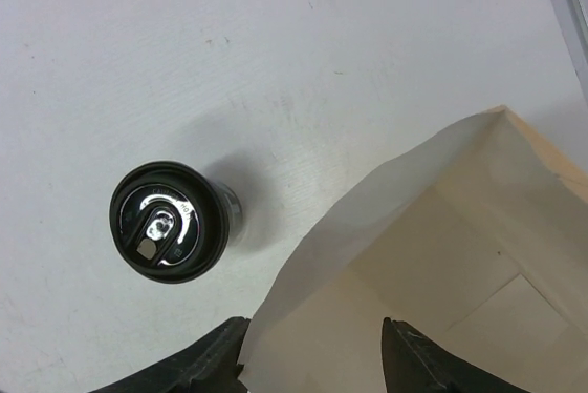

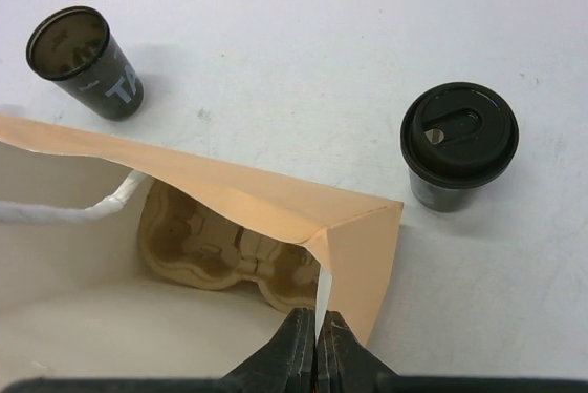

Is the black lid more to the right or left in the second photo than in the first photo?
Right
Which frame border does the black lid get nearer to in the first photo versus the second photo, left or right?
Left
